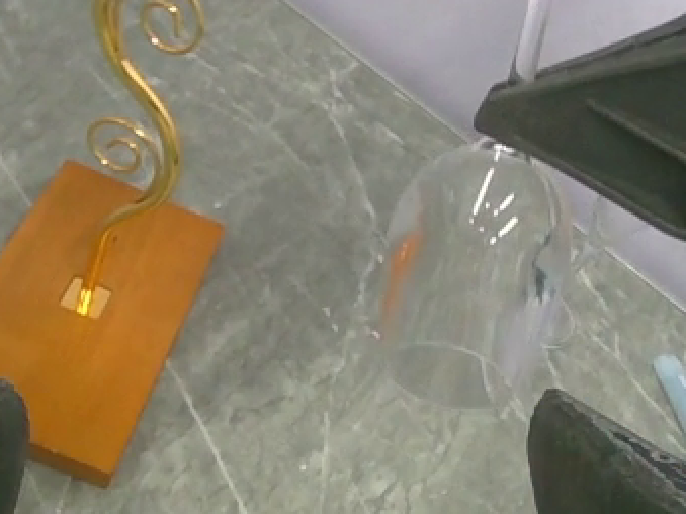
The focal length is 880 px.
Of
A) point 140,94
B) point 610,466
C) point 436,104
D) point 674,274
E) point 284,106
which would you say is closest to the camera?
point 610,466

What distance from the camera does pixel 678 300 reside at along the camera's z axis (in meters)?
0.784

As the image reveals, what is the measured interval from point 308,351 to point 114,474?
0.166m

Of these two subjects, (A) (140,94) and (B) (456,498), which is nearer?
(A) (140,94)

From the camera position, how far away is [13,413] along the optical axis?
140 millimetres

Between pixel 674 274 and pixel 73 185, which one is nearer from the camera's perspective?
pixel 73 185

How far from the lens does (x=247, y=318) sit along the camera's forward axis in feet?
1.942

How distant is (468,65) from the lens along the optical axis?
0.852 metres

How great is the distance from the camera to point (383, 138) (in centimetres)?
78.3

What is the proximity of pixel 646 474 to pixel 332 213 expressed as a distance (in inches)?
23.44

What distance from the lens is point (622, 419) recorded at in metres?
0.658

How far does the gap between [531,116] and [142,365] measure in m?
0.306

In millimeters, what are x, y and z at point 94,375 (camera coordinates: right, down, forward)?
(-144, 69, 498)

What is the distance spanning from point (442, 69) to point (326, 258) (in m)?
0.301

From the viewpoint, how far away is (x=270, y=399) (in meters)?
0.555

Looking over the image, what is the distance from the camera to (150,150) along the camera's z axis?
2.160 feet

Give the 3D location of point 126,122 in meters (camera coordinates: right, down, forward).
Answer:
(-0.164, -0.101, 0.661)

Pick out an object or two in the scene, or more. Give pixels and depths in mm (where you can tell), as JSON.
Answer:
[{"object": "rack stem", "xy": [162, 134], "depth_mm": 430}, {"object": "glass bowl", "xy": [468, 286]}]
